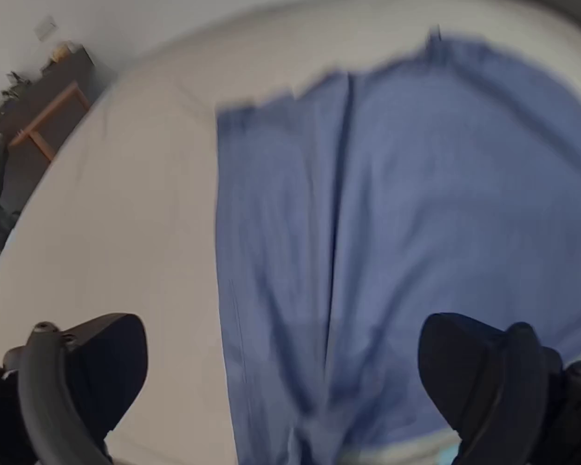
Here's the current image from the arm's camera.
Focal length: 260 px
What depth would a depth sensor at the camera report for the surface at [253, 324] (inches)? Leave out the unit.
Answer: 9
Along the viewing direction, how far away is the surface at [356, 102] (inches)? Leave out the unit.
Answer: 14
How far into the scene is the surface at [397, 127], counting from the camera (inches)? Leave out the unit.
Answer: 12
Report the point-to-point distance between the surface at [397, 127] and the surface at [163, 355]. Measure in inches. Leave out the unit.
Answer: 15
Of the surface at [303, 79] and the surface at [163, 355], which lies nearer to the camera?
Answer: surface at [163, 355]
Would the surface at [109, 45] be farther from the viewpoint than the surface at [215, 157]? Answer yes or no.
Answer: yes
